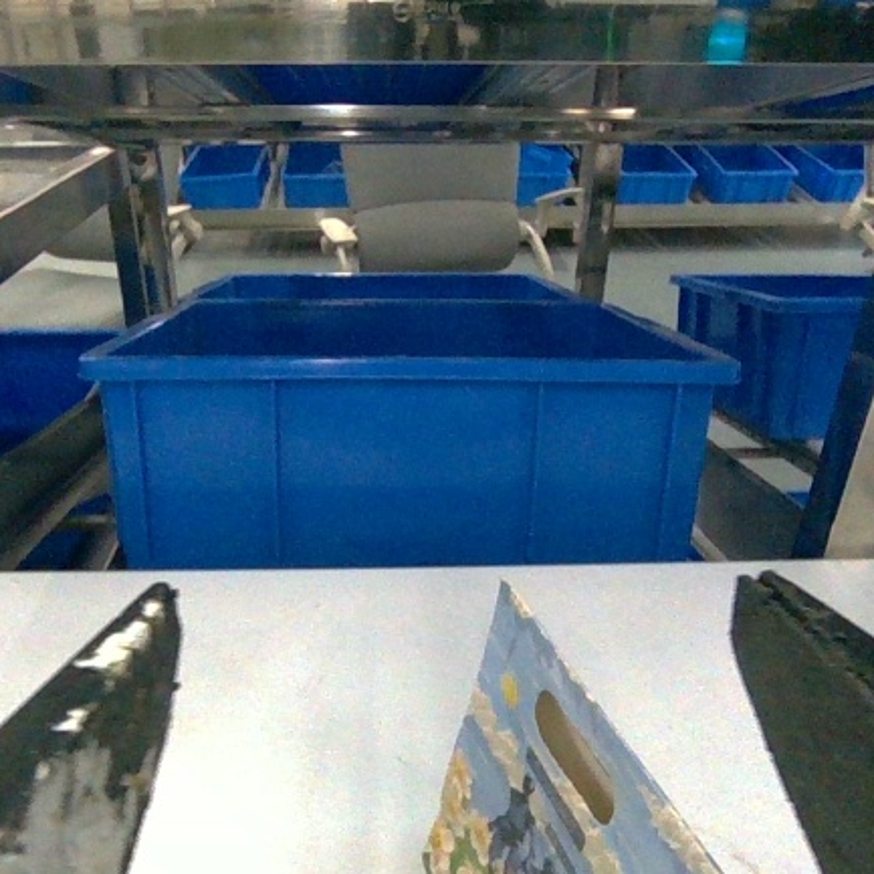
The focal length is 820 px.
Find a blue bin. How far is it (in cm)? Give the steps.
Location: (303, 432)
Endpoints: (107, 433), (705, 433)
Span in the image = 705 − 107 = 598 px
Actual span ≈ 43.9 cm
Depth = focal length × actual span / span in the image = 820 × 43.9 / 598 = 60.2 cm
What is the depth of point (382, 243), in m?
1.78
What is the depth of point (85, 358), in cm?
58.0
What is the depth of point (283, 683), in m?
0.46
